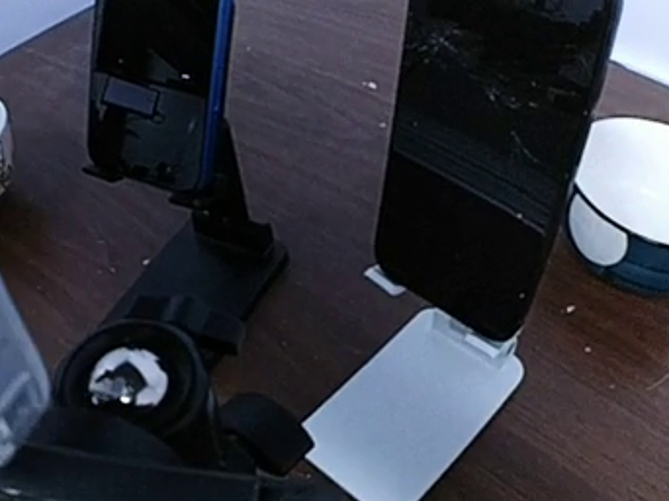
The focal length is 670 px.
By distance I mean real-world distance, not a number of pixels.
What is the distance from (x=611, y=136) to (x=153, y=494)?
1.217 ft

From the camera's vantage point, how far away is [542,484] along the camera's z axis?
0.287 m

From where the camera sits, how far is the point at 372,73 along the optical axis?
53.5 centimetres

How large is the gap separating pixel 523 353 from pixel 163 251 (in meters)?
0.215

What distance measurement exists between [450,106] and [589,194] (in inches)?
7.05

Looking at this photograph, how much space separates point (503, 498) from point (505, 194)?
14.6 cm

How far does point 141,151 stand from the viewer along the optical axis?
293 mm

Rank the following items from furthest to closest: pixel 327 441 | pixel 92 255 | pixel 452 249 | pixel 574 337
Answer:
pixel 92 255 → pixel 574 337 → pixel 327 441 → pixel 452 249

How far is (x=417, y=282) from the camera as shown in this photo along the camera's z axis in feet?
0.880

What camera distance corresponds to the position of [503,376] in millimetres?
323

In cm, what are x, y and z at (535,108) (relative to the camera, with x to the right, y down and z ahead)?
(6.4, -4.5, 20.1)

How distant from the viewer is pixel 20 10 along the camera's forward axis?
0.663 metres

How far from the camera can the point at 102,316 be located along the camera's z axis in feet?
1.199

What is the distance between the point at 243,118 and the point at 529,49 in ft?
1.086

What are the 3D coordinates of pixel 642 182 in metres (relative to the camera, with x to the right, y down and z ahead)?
(0.194, -0.043, 0.386)

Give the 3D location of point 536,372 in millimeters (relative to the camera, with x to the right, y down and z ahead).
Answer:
(106, 63, 331)

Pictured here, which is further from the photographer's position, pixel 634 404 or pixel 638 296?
pixel 638 296

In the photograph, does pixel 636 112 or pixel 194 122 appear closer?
pixel 194 122

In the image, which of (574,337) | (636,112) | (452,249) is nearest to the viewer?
(452,249)

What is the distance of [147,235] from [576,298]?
264 millimetres

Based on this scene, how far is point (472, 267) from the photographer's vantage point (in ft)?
0.804

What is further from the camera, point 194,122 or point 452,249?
point 194,122

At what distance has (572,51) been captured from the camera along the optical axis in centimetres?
18.4
